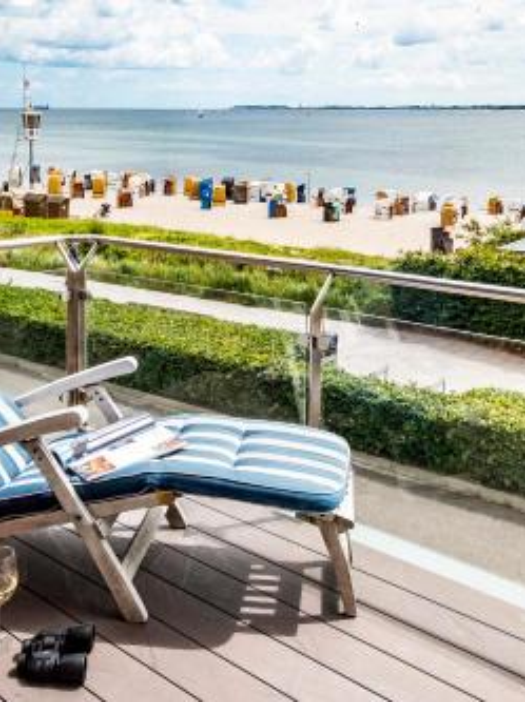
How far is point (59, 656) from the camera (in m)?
2.497
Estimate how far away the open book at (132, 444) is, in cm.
301.8
